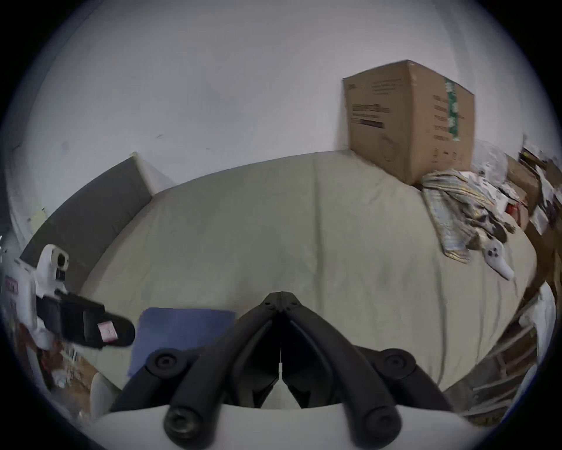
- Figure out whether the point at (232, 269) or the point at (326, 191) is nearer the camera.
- The point at (232, 269).
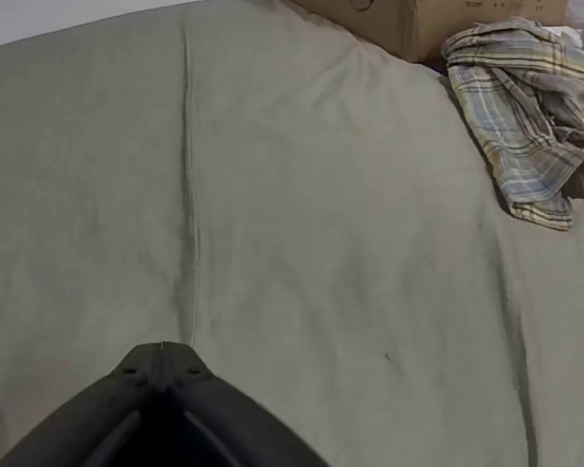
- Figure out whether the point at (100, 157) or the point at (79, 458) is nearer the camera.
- The point at (79, 458).
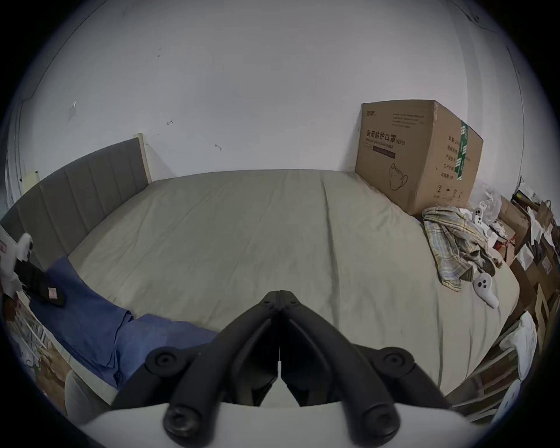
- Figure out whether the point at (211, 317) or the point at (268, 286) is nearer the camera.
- The point at (211, 317).
